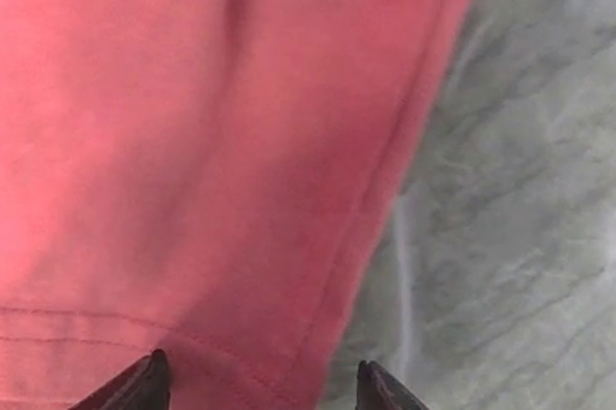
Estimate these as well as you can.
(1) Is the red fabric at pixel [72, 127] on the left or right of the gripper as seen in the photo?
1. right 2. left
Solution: 2
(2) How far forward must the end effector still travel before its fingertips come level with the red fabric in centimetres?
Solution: 1.5 cm
